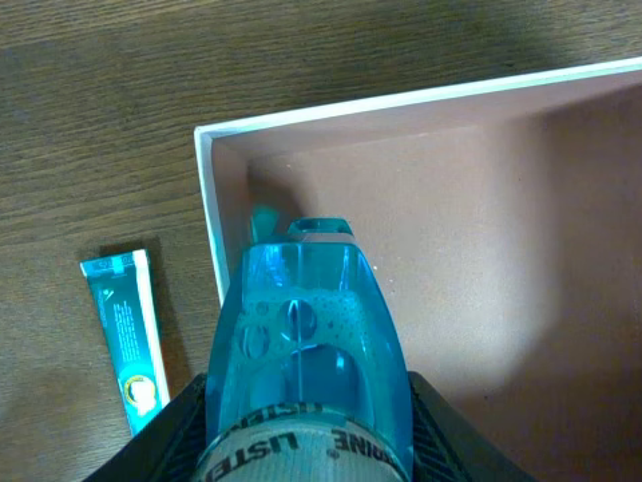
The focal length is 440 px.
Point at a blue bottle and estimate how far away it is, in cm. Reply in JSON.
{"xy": [306, 347], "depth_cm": 7.3}
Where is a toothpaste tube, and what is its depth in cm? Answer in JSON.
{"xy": [117, 273], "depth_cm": 22.0}
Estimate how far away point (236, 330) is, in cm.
7.6
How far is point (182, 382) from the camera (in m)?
0.23
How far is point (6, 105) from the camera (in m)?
0.22
